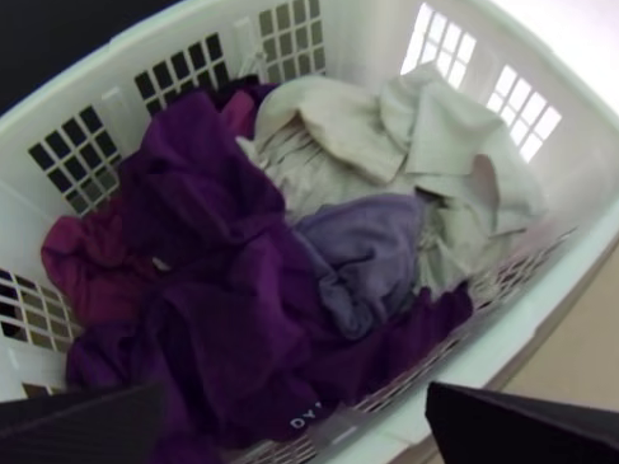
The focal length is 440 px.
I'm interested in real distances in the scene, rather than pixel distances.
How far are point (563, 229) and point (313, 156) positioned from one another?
24.8 centimetres

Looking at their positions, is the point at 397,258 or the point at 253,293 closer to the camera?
the point at 253,293

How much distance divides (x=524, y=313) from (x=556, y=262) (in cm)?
5.2

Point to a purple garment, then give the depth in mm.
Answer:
(224,323), 297 mm

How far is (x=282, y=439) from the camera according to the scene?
317 millimetres

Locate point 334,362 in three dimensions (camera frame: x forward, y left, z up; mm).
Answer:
(316, -19, -97)

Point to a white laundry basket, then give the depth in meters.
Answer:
[528, 51], 0.363 meters

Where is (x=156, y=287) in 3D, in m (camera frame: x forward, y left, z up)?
(0.340, 0.124, -0.044)

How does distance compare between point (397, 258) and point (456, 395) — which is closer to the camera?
point (456, 395)

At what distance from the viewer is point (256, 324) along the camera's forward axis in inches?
11.28

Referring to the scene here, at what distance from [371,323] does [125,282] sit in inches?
10.36

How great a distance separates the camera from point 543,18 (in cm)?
48.1

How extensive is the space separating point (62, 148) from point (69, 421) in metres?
0.413

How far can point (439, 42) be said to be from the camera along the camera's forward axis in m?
0.450

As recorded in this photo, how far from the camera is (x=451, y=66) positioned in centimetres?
45.4

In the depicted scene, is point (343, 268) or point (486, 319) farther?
point (343, 268)

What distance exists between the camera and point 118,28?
0.900 m

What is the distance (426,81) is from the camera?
1.449ft

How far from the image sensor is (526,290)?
0.865 ft
